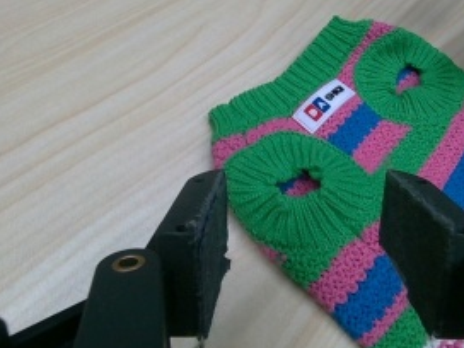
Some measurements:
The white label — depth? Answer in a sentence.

The depth is 19.4 centimeters.

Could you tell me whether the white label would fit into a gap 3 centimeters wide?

yes

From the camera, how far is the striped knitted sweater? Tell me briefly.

19.5 centimeters.

